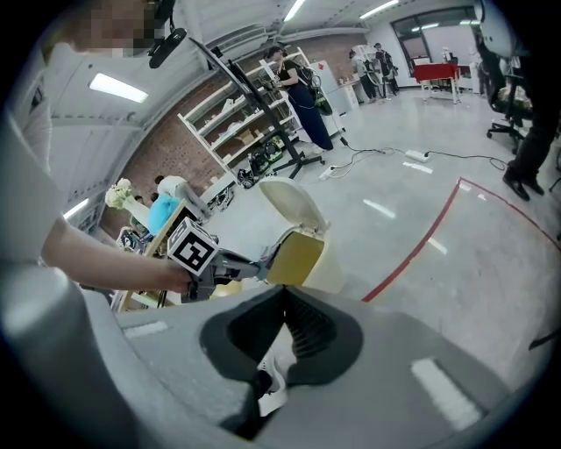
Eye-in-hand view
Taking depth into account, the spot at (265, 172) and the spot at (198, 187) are 6 feet apart.
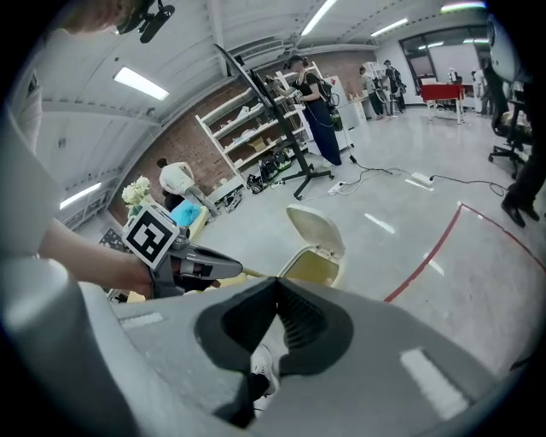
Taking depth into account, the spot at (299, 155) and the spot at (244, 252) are 4 feet apart.
